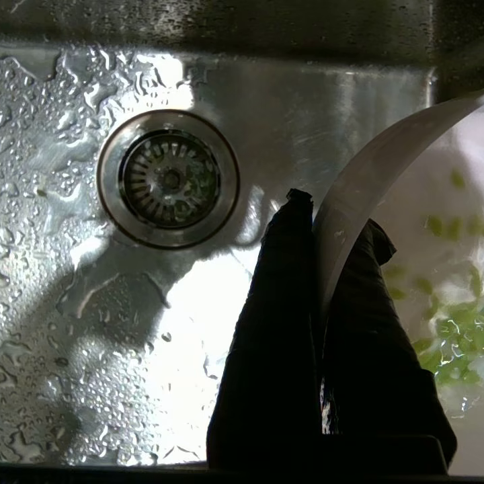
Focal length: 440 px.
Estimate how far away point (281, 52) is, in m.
0.356
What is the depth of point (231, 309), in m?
0.400
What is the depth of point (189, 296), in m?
0.391
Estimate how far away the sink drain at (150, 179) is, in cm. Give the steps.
True size ≈ 11.5 cm
Endpoints: (98, 179), (238, 179)
Size in pixels = 238 − 98 = 140 px
Distance from the camera = focal length × true size ÷ size in pixels = 440 × 11.5 ÷ 140 = 36.1 cm
